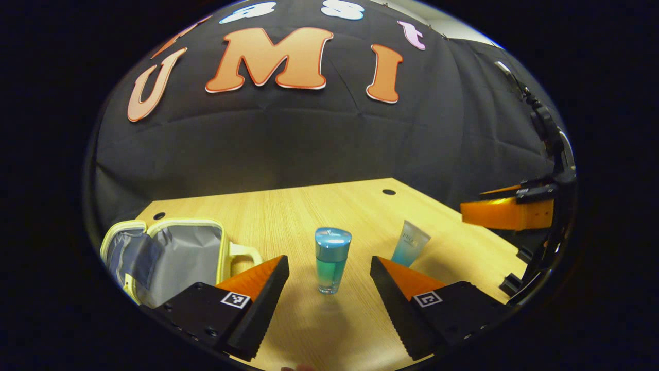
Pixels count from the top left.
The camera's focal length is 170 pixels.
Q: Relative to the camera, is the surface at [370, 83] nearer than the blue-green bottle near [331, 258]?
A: no
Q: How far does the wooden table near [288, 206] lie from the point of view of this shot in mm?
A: 497 millimeters
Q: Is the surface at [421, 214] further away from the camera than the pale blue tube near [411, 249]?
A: yes
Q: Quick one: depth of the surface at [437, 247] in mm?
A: 323 millimeters
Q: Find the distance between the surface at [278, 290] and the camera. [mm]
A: 101 millimeters
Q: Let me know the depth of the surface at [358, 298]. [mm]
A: 214 millimeters
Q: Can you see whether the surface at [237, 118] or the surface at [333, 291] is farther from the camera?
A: the surface at [237, 118]
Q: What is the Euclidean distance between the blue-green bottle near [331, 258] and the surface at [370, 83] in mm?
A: 631 millimeters
